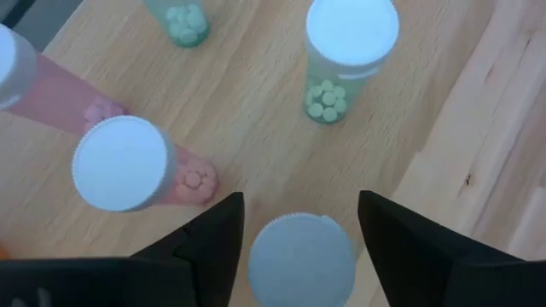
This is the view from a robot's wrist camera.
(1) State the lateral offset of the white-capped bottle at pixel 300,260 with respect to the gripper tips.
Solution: Left by 0.4 centimeters.
